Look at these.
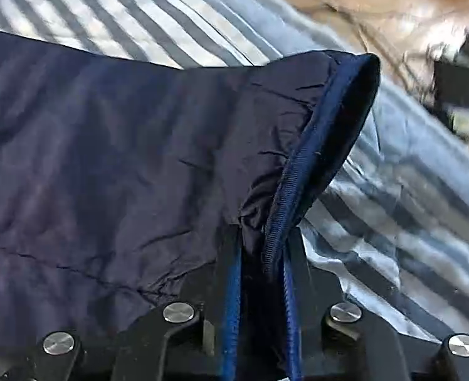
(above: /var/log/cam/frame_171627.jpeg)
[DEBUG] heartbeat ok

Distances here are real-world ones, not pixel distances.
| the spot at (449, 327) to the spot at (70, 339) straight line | 20 cm |
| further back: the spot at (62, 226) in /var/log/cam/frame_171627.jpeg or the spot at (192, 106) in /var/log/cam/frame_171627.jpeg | The spot at (192, 106) in /var/log/cam/frame_171627.jpeg |
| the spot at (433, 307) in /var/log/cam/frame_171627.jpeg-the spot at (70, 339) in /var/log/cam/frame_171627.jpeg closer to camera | The spot at (70, 339) in /var/log/cam/frame_171627.jpeg |
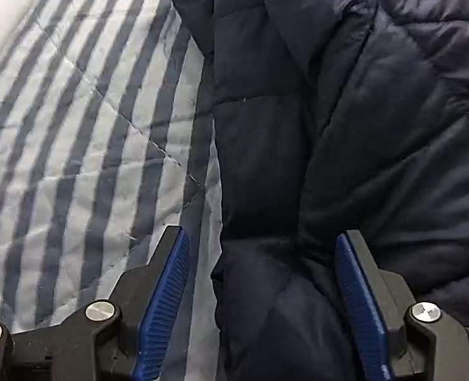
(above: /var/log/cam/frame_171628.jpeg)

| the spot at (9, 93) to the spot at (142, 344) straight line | 22 cm |
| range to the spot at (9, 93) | 22 cm |
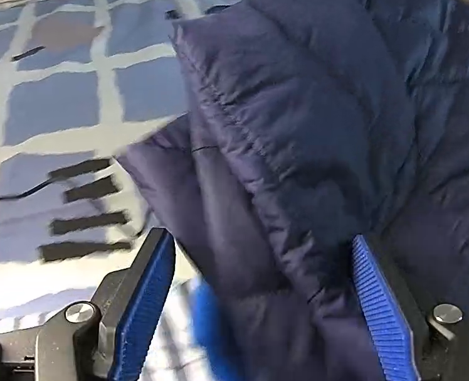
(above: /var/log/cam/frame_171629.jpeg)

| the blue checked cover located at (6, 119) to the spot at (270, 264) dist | 38 cm |
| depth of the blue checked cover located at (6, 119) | 38 cm |
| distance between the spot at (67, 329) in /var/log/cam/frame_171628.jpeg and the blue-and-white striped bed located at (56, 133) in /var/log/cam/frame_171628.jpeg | 16 cm |
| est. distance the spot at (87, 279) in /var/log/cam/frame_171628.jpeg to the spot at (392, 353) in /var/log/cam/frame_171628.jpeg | 15 cm |
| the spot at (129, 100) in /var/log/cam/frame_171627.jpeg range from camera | 21 cm |
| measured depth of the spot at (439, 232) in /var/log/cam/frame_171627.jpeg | 22 cm |
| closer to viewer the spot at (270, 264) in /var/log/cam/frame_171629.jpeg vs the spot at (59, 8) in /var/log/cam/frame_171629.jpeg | The spot at (270, 264) in /var/log/cam/frame_171629.jpeg |
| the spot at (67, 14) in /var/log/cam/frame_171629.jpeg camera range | 54 cm |
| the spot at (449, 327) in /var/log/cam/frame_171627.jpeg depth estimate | 19 cm |
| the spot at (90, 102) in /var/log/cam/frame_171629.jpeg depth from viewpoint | 40 cm |
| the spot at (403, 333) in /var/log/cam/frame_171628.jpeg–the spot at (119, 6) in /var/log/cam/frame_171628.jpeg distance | 28 cm |
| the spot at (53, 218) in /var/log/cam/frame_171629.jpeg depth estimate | 30 cm |
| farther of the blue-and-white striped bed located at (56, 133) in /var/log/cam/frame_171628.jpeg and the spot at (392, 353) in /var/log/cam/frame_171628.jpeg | The blue-and-white striped bed located at (56, 133) in /var/log/cam/frame_171628.jpeg |
